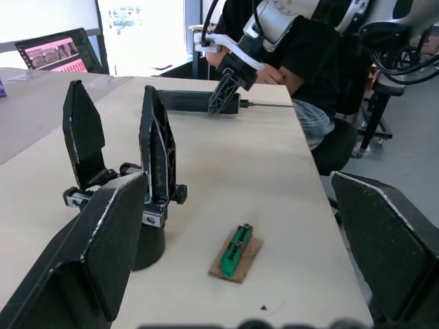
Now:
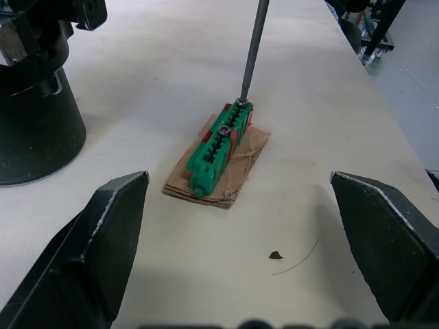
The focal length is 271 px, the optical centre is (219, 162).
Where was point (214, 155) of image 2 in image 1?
[233, 256]
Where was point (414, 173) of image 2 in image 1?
[344, 263]
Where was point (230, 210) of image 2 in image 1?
[242, 285]
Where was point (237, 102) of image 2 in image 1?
[244, 226]
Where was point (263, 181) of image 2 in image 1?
[258, 269]
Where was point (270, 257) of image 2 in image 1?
[261, 308]
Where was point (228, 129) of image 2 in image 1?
[240, 242]
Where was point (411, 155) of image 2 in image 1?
[344, 252]
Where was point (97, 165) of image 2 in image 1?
[173, 261]
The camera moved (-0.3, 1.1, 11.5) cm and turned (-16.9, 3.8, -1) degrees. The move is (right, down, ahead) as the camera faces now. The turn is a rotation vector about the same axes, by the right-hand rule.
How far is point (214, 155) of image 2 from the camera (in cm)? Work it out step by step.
In image 1: (233, 256)
Lens distortion: small
Corrected for the turn = (233, 256) rotated by (16.9, -3.8, 1) degrees = (214, 173)
Parallax in y = 173 − 155 = 18 px
Pixels from centre = 173 − 162 = 11 px
Depth = (focal length × move down − pixels from centre × move ahead) ÷ parallax = (271 × 1.1 − 11 × 11.5) ÷ 18 = (298.1 − 126.5) ÷ 18 = 171.6 ÷ 18 = 9.5 cm
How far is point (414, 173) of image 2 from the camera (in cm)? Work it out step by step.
In image 1: (344, 263)
Lens distortion: small
Corrected for the turn = (344, 263) rotated by (16.9, -3.8, 1) degrees = (315, 179)
Parallax in x = 315 − 414 = -99 px
Pixels from centre = 315 − 219 = 96 px
Depth = (focal length × move right − pixels from centre × move ahead) ÷ parallax = (271 × (-0.3) − 96 × 11.5) ÷ (-99) = (-81.3 − 1104) ÷ (-99) = -1185.3 ÷ (-99) = 12.0 cm
